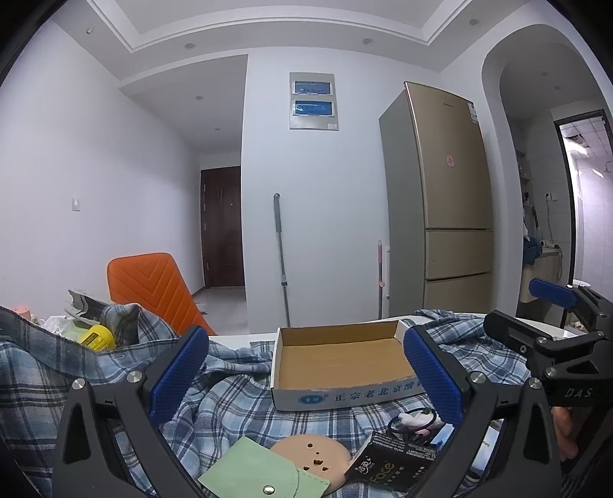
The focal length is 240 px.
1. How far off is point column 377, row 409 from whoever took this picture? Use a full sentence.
From the lens, point column 377, row 409 is about 24.3 centimeters away.
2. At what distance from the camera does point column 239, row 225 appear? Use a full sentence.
Measured from the camera, point column 239, row 225 is 396.9 centimeters away.
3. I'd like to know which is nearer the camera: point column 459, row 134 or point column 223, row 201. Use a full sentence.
Of point column 459, row 134 and point column 223, row 201, the lower depth value goes to point column 459, row 134.
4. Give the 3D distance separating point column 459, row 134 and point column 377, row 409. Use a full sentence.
Going straight from point column 459, row 134 to point column 377, row 409 covers 136.9 centimeters.
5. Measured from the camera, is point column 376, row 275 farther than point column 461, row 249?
Yes.
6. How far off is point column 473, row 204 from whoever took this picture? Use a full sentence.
The camera is separated from point column 473, row 204 by 101.4 centimeters.
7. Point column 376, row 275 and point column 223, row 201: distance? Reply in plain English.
Straight-line distance, point column 376, row 275 to point column 223, row 201: 327.7 centimeters.
